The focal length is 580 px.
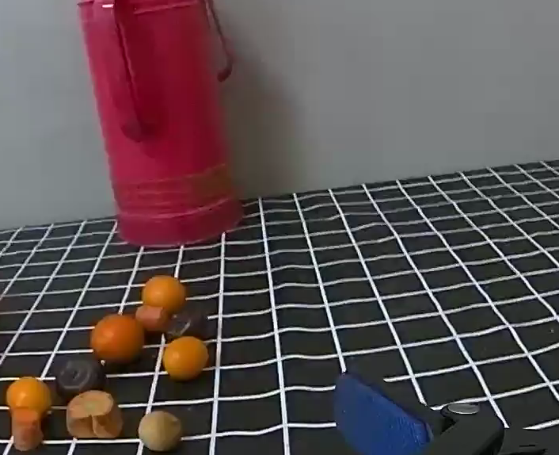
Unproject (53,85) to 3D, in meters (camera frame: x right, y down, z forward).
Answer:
(-0.288, -0.187, 0.715)

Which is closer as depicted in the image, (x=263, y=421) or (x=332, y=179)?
(x=263, y=421)

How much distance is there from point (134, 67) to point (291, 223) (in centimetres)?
24.8

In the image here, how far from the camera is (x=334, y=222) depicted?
2.210ft

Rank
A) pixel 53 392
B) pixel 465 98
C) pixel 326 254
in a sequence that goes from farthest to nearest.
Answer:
pixel 465 98 → pixel 326 254 → pixel 53 392

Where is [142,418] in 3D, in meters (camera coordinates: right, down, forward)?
(-0.081, 0.118, 0.345)

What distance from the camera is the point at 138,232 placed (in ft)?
2.148

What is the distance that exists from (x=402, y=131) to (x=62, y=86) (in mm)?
451

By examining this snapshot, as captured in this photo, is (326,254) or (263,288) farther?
(326,254)

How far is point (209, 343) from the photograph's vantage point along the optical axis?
45.9cm

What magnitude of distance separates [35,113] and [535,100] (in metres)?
0.693

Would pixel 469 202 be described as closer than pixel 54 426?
No

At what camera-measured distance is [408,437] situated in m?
0.097

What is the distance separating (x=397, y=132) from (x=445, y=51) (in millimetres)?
129

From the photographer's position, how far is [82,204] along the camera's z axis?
769mm

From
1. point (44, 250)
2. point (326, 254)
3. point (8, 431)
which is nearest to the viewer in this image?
point (8, 431)

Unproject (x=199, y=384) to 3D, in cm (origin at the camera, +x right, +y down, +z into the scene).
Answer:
(-5.4, 11.1, 40.9)

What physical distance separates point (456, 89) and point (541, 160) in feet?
0.567

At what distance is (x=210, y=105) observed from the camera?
0.635 meters

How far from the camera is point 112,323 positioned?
433 mm

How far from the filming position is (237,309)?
50.7 cm

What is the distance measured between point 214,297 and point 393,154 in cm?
36.9

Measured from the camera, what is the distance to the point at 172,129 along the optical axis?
0.610 meters
